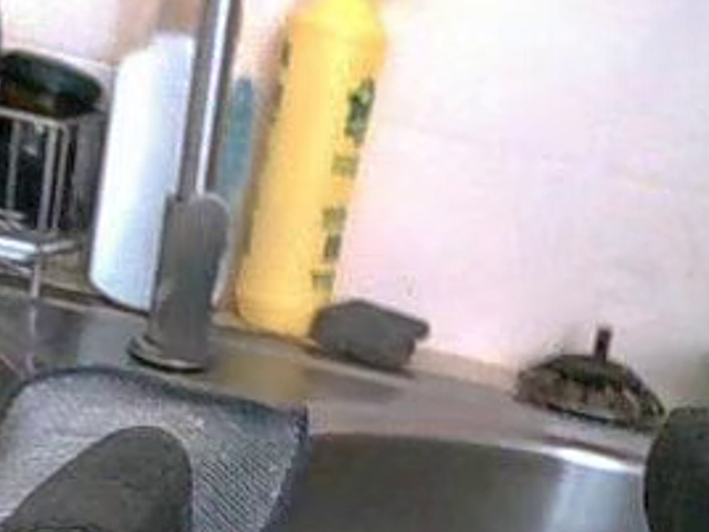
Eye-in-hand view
- What distance separates pixel (268, 313) from the grey cloth at (244, 456), in m? Leave out the unit.
= 0.138
- How far back from the lens is the grey cloth at (244, 456), in m? Leave out the unit.
= 0.401
- Depth of pixel (41, 316) from the viewer, in m? Leave out the unit.
= 0.494
- Let me check the distance from pixel (469, 144) to pixel (154, 67). I need it in m. Leave out the unit.
= 0.162
